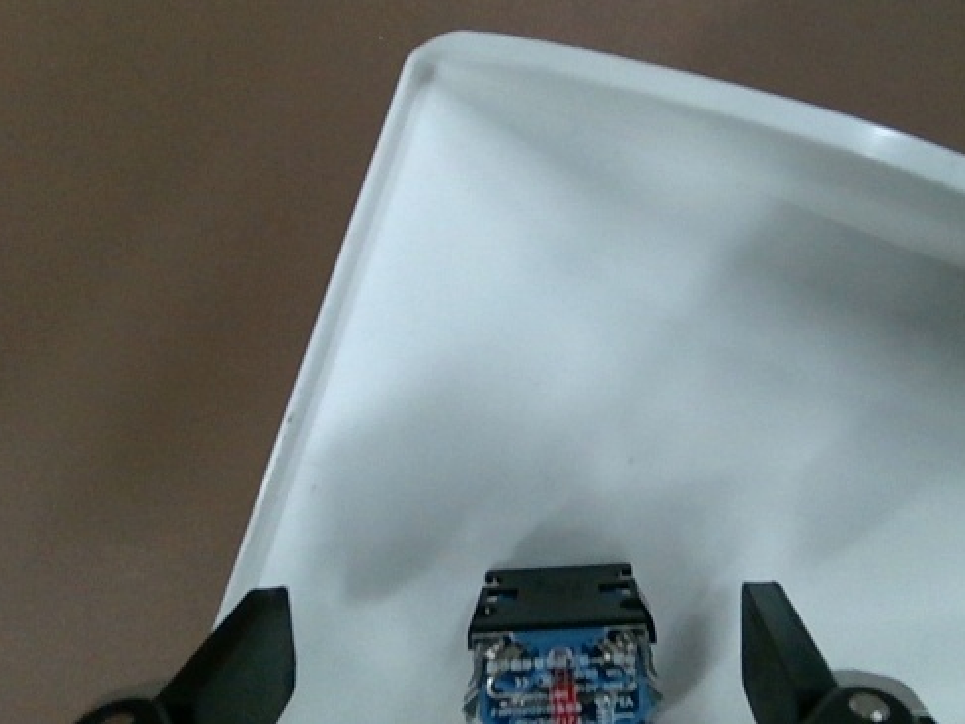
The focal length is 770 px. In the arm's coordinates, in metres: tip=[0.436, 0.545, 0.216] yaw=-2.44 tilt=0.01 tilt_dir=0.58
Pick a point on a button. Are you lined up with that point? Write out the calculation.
Button: pixel (557, 673)
Spot straight below the gripper: (516, 596)
Error right in the picture: about 0.008 m
Error up in the picture: about -0.009 m
Picture right, in the arm's axes = (cos(yaw), sin(yaw)) = (cos(-2.44), sin(-2.44)) = (-0.764, -0.645)
Picture up, in the arm's axes = (-sin(yaw), cos(yaw)) = (0.645, -0.764)
Move = error right * picture right + error up * picture up = 0.008 * (-0.764, -0.645) + (-0.009) * (0.645, -0.764) = (-0.012, 0.002) m
Target = tip + move = (0.436, 0.545) + (-0.012, 0.002) = (0.424, 0.547) m
Distance to move = sqrt((-0.012)^2 + 0.002^2) = 0.012 m
Lined up (within 0.02 m)? 0.012 < 0.02, so yes
